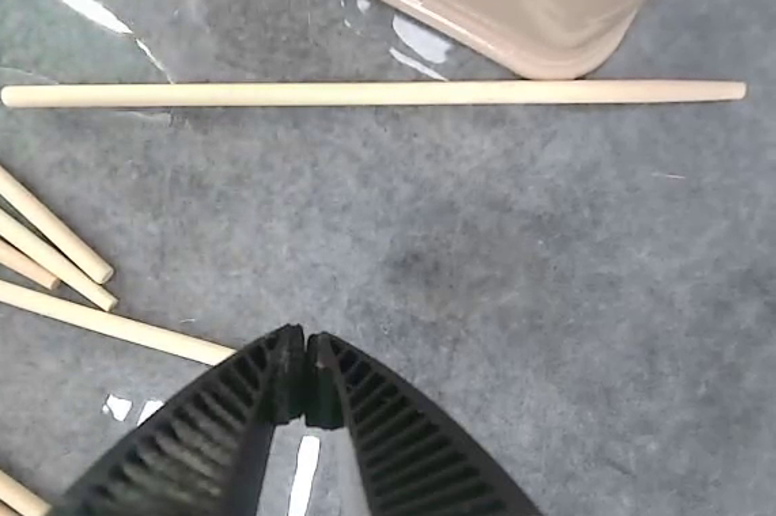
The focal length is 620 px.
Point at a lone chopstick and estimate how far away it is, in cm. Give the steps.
Location: (368, 93)
Edges: (0, 97), (745, 90)
Apparent size = sqrt((745 - 0)^2 + (97 - 90)^2) = 745 px
Real size ≈ 19.9 cm
Depth = focal length * real size / apparent size = 620 * 19.9 / 745 = 16.6 cm
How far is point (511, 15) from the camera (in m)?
0.145
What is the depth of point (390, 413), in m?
0.102
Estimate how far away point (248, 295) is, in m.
0.170
